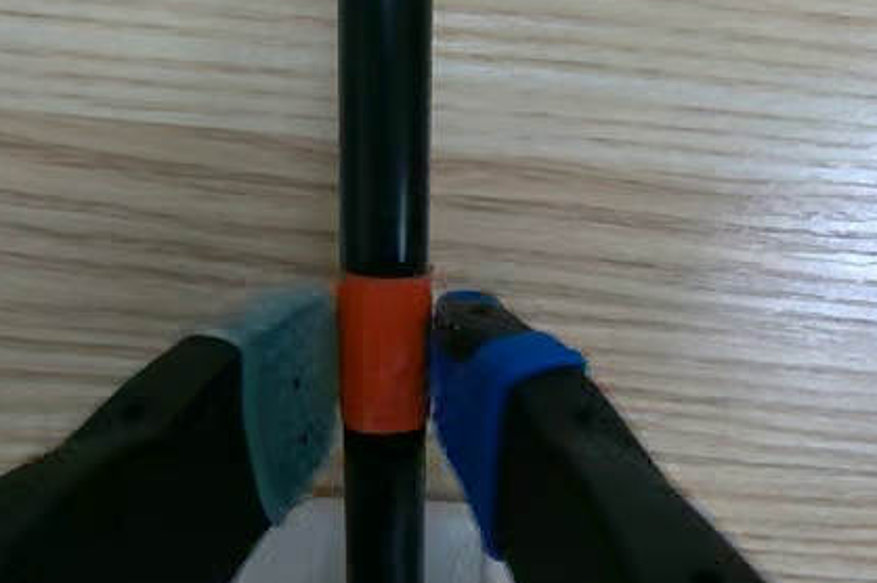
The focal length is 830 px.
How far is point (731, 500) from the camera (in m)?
0.163
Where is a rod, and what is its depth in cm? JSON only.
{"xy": [384, 45], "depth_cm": 10.4}
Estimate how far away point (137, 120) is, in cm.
12.5
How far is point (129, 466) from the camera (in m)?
0.075
